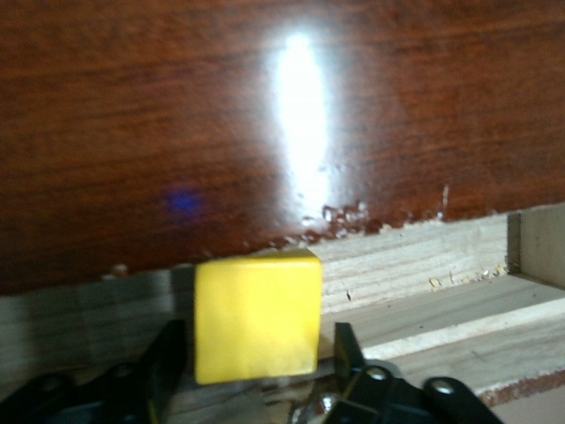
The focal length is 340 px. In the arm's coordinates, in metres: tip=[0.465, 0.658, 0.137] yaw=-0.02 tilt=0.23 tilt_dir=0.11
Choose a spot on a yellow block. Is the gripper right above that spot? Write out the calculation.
Yellow block: at (258, 306)
Where the gripper would land: (262, 337)
Offset right in the image ~ -0.007 m
Offset up in the image ~ 0.027 m
Image right, in the arm's axes = (cos(yaw), sin(yaw)) = (cos(-0.02), sin(-0.02)) = (1.000, -0.020)
Image up, in the arm's axes = (-sin(yaw), cos(yaw)) = (0.020, 1.000)
Move = offset right * image right + offset up * image up = -0.007 * (1.000, -0.020) + 0.027 * (0.020, 1.000) = (-0.006, 0.027) m
New position = tip + move = (0.465, 0.658) + (-0.006, 0.027) = (0.459, 0.685) m
Distance to move = sqrt((-0.006)**2 + 0.027**2) = 0.028 m
Lined up (within 0.02 m)? 0.028 >= 0.02, so no
